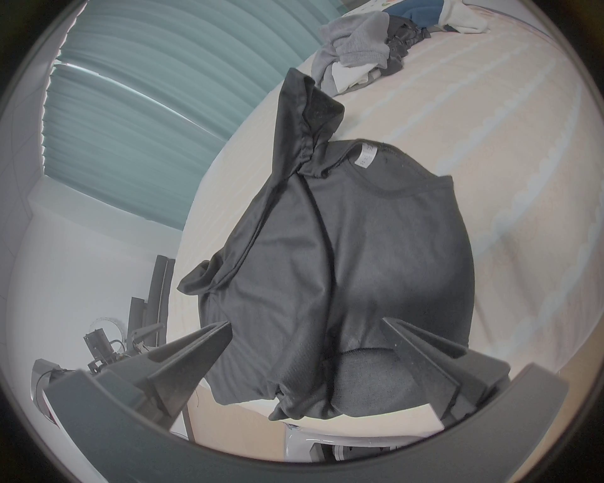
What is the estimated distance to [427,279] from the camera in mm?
102

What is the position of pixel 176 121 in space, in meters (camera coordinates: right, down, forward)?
(-1.112, -1.071, 1.009)

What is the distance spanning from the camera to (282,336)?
17.4cm

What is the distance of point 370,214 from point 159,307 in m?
2.451

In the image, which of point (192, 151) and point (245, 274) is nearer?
point (245, 274)

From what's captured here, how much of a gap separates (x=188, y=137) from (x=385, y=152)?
1768mm

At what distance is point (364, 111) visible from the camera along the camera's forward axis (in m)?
0.203

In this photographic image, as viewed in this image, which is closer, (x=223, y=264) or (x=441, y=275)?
(x=441, y=275)

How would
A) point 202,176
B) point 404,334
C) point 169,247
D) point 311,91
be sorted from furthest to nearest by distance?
point 169,247 → point 202,176 → point 311,91 → point 404,334

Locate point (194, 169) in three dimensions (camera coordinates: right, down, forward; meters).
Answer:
(-1.153, -0.777, 1.467)

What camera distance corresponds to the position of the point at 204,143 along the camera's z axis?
4.162 ft

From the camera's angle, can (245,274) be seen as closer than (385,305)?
No

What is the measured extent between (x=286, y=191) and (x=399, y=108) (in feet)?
0.684

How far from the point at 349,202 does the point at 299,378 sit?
0.170 metres

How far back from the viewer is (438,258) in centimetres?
10.2

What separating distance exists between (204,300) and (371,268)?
38.7cm

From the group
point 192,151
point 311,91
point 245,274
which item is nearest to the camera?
point 311,91

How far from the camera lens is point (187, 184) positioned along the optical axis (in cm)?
158.7

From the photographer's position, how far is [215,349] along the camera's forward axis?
2.76 inches

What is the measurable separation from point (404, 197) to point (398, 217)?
2.2 cm

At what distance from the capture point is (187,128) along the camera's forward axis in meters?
1.097

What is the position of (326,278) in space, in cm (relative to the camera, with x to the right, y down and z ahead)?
(2.5, 3.6, 15.8)

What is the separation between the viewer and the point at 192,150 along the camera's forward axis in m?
1.286
